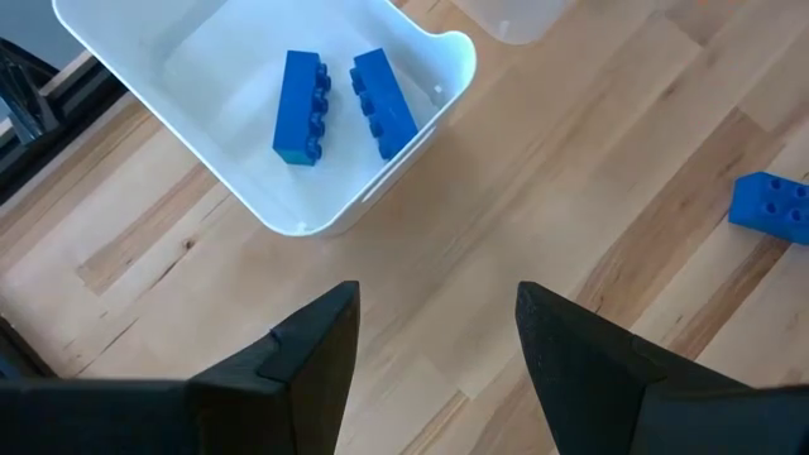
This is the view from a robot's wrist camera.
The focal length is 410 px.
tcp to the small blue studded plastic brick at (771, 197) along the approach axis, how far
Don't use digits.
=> Fifteen centimetres
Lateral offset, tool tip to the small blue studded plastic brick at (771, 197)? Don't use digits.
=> Twenty-two centimetres to the right
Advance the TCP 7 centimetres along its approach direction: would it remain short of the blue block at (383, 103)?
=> Yep
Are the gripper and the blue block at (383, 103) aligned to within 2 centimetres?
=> Nope
